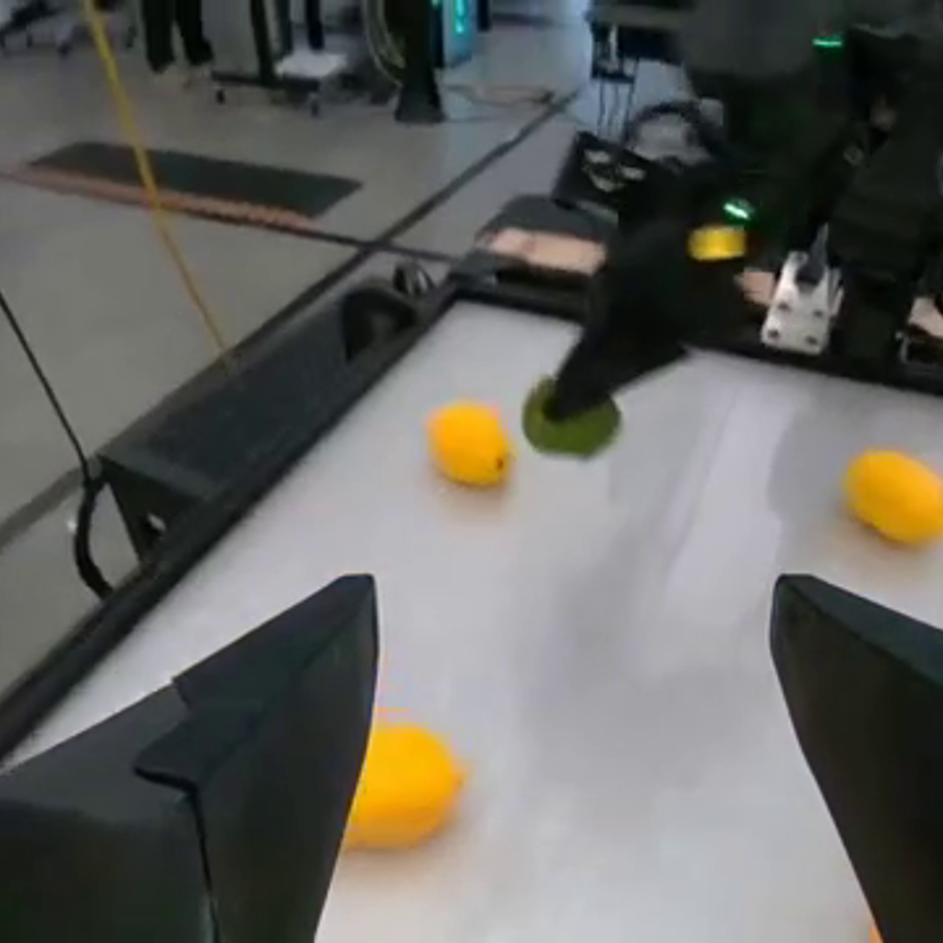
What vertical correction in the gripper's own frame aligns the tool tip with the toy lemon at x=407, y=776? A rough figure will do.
0.19 meters down

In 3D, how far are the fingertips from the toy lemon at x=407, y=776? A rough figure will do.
~0.29 meters

